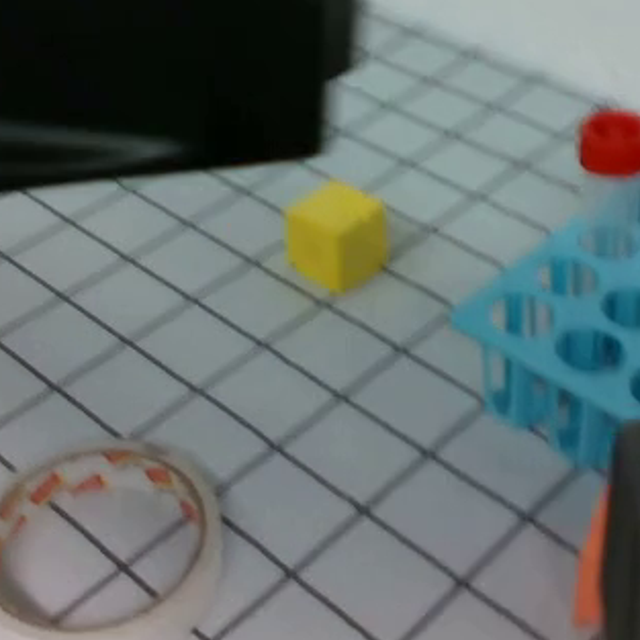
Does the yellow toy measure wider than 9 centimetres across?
No.
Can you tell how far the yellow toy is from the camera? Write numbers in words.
Fifty-six centimetres.
